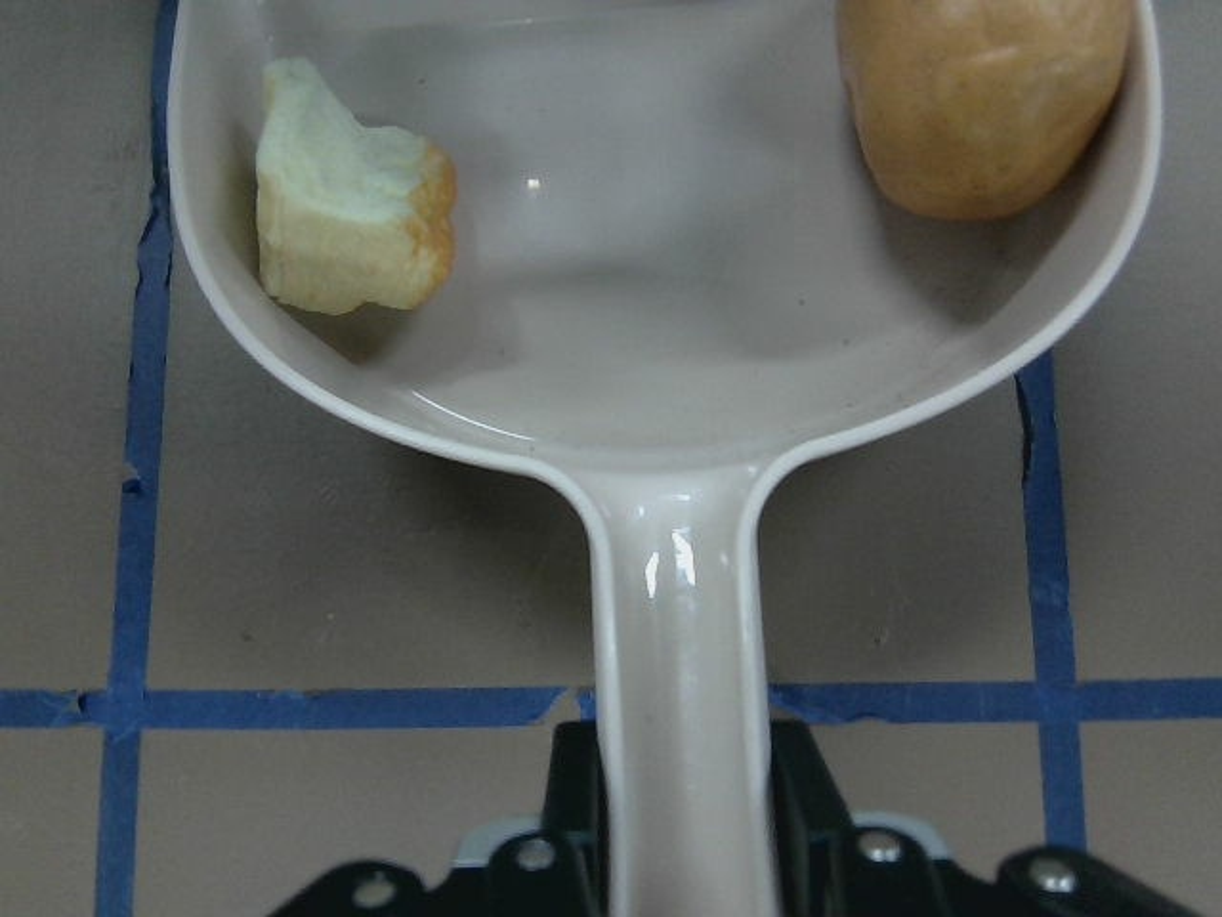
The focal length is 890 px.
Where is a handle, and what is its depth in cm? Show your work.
Pixel: (673, 539)
Opposite edges: (598, 699), (766, 690)
Span in pixels = sqrt((766 - 598)**2 + (699 - 690)**2) = 168 px
Real span ~ 2.8 cm
Distance from the camera = focal length * real span / span in pixels = 890 * 2.8 / 168 = 14.8 cm
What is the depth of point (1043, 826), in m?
0.217
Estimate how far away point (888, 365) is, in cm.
22.3
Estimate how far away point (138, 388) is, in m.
0.242
